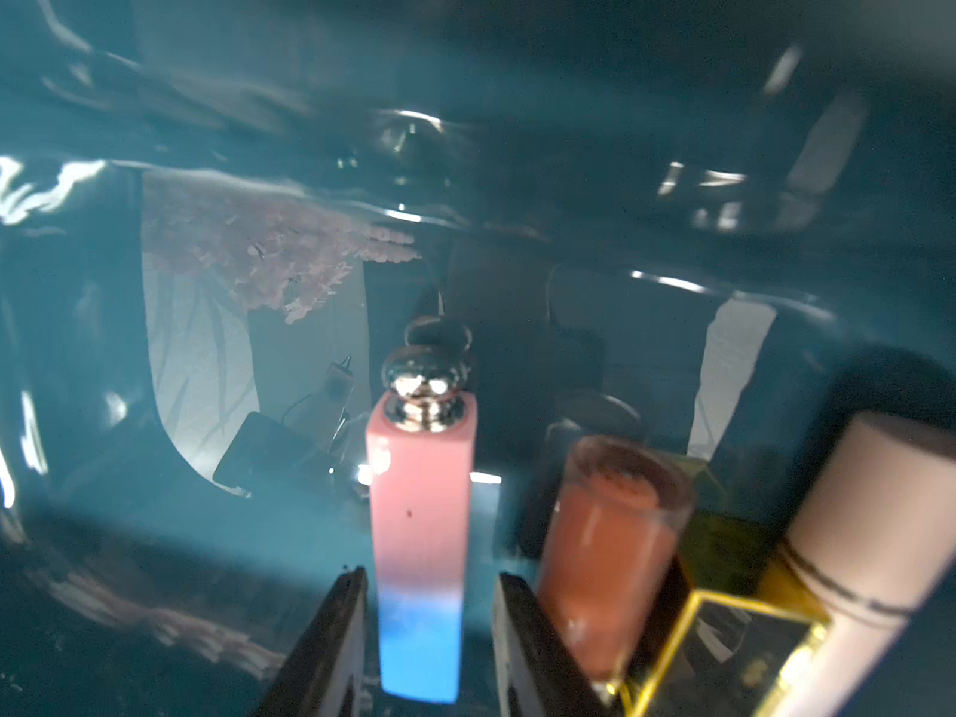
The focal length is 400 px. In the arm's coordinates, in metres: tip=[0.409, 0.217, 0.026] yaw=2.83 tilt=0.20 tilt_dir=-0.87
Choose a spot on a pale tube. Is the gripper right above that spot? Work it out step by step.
Pale tube: pixel (884, 527)
Spot straight below the gripper: (429, 591)
Error right in the picture ≈ 0.076 m
Error up in the picture ≈ 0.034 m
Picture right, in the arm's axes = (cos(yaw), sin(yaw)) = (cos(2.83), sin(2.83)) = (-0.952, 0.307)
Picture up, in the arm's axes = (-sin(yaw), cos(yaw)) = (-0.307, -0.952)
Move = error right × picture right + error up × picture up = 0.076 × (-0.952, 0.307) + 0.034 × (-0.307, -0.952) = (-0.083, -0.009) m
New position = tip + move = (0.409, 0.217) + (-0.083, -0.009) = (0.326, 0.208) m
Length of the move = √((-0.083)² + (-0.009)²) = 0.083 m
Lined up (within 0.02 m)? 0.083 ≥ 0.02, so no
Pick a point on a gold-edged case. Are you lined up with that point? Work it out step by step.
Gold-edged case: pixel (735, 632)
Spot straight below the gripper: (429, 591)
Error right in the picture ≈ 0.058 m
Error up in the picture ≈ 0.012 m, after correcting for the viewing angle (in raw pixels, the point is below the landing spot)
Picture right, in the arm's axes = (cos(yaw), sin(yaw)) = (cos(2.83), sin(2.83)) = (-0.952, 0.307)
Picture up, in the arm's axes = (-sin(yaw), cos(yaw)) = (-0.307, -0.952)
Move = error right × picture right + error up × picture up = 0.058 × (-0.952, 0.307) + 0.012 × (-0.307, -0.952) = (-0.059, 0.006) m
New position = tip + move = (0.409, 0.217) + (-0.059, 0.006) = (0.350, 0.223) m
Length of the move = √((-0.059)² + 0.006²) = 0.059 m
Lined up (within 0.02 m)? 0.059 ≥ 0.02, so no
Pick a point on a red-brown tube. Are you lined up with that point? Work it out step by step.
Red-brown tube: pixel (611, 545)
Spot straight below the gripper: (429, 591)
Error right in the picture ≈ 0.035 m
Error up in the picture ≈ 0.025 m
Picture right, in the arm's axes = (cos(yaw), sin(yaw)) = (cos(2.83), sin(2.83)) = (-0.952, 0.307)
Picture up, in the arm's axes = (-sin(yaw), cos(yaw)) = (-0.307, -0.952)
Move = error right × picture right + error up × picture up = 0.035 × (-0.952, 0.307) + 0.025 × (-0.307, -0.952) = (-0.041, -0.013) m
New position = tip + move = (0.409, 0.217) + (-0.041, -0.013) = (0.368, 0.204) m
Length of the move = √((-0.041)² + (-0.013)²) = 0.043 m
Lined up (within 0.02 m)? 0.043 ≥ 0.02, so no
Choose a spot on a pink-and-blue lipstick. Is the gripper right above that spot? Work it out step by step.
Pink-and-blue lipstick: pixel (420, 533)
Spot straight below the gripper: (429, 591)
Error right in the picture ≈ -0.001 m
Error up in the picture ≈ 0.023 m
Picture right, in the arm's axes = (cos(yaw), sin(yaw)) = (cos(2.83), sin(2.83)) = (-0.952, 0.307)
Picture up, in the arm's axes = (-sin(yaw), cos(yaw)) = (-0.307, -0.952)
Move = error right × picture right + error up × picture up = -0.001 × (-0.952, 0.307) + 0.023 × (-0.307, -0.952) = (-0.006, -0.022) m
New position = tip + move = (0.409, 0.217) + (-0.006, -0.022) = (0.403, 0.195) m
Length of the move = √((-0.006)² + (-0.022)²) = 0.023 m
Lined up (within 0.02 m)? 0.023 ≥ 0.02, so no
